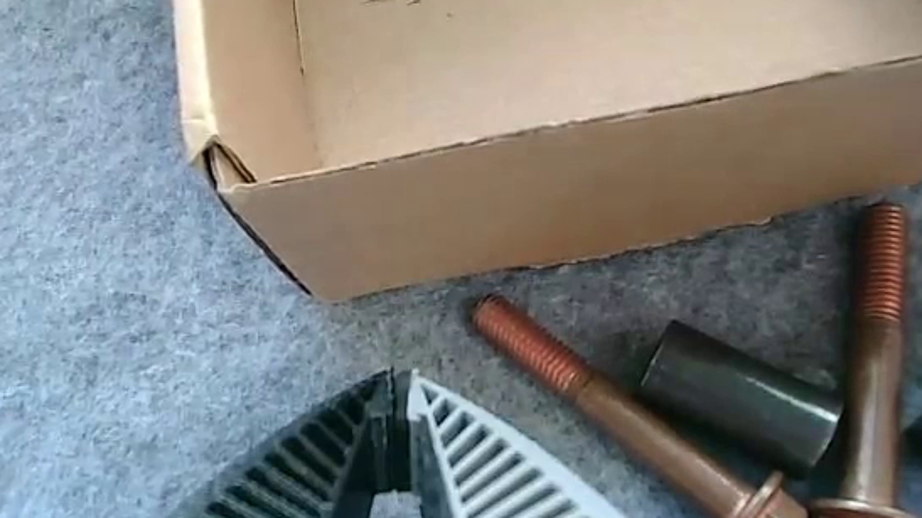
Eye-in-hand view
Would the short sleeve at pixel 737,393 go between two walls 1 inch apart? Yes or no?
Yes
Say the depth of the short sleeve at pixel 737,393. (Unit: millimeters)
Estimated at 137 millimeters.
